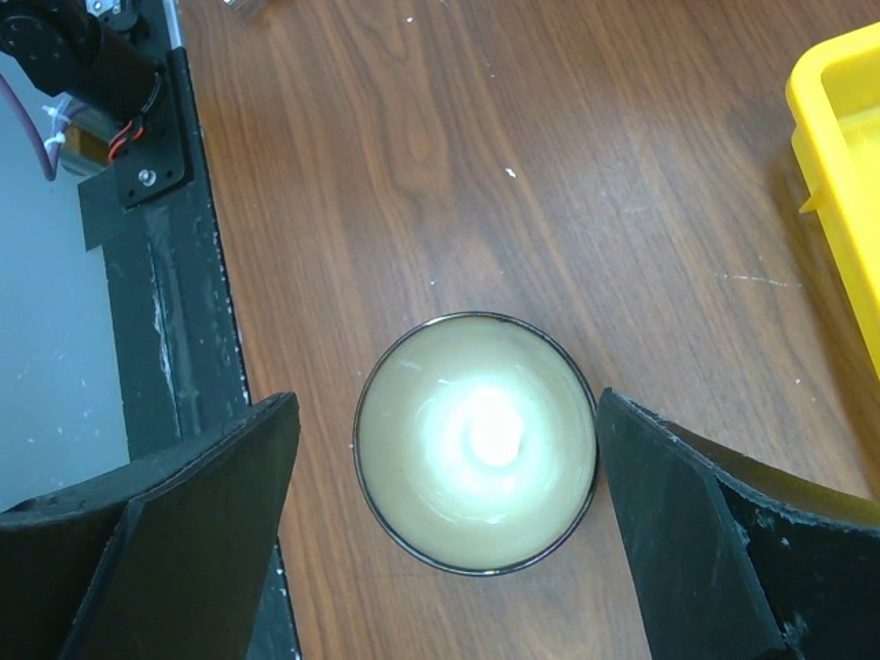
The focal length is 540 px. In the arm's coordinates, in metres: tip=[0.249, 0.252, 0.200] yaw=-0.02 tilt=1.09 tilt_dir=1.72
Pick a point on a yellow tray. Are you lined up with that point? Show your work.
Yellow tray: at (832, 92)
Going straight down, the gripper lands at: (531, 421)
Error right in the image ~ 0.158 m
Error up in the image ~ 0.162 m
Image right, in the arm's axes = (cos(yaw), sin(yaw)) = (cos(-0.02), sin(-0.02)) = (1.000, -0.020)
Image up, in the arm's axes = (-sin(yaw), cos(yaw)) = (0.020, 1.000)
Move = error right * image right + error up * image up = 0.158 * (1.000, -0.020) + 0.162 * (0.020, 1.000) = (0.161, 0.159) m
Goal = tip + move = (0.249, 0.252) + (0.161, 0.159) = (0.410, 0.411) m
Length of the move = sqrt(0.161**2 + 0.159**2) = 0.226 m
Lined up (within 0.02 m)? 0.226 >= 0.02, so no
